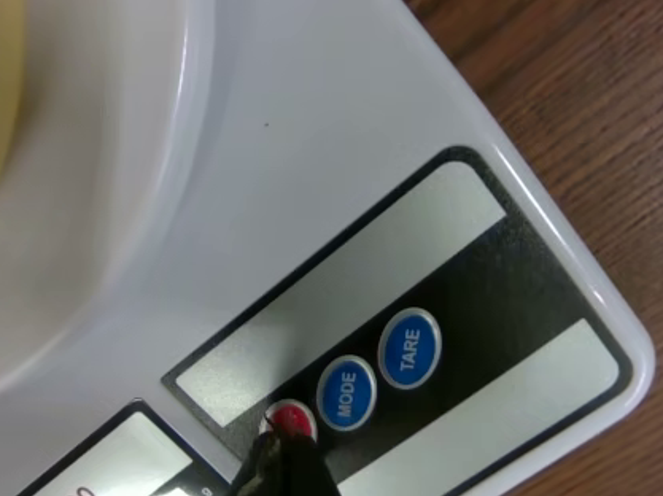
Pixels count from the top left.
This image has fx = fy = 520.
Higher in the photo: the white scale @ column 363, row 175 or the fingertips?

the white scale @ column 363, row 175

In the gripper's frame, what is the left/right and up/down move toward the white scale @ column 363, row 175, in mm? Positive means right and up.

[12, 50]

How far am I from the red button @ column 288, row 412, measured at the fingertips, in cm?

0.9

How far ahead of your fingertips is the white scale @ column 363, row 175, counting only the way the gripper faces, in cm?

1.4

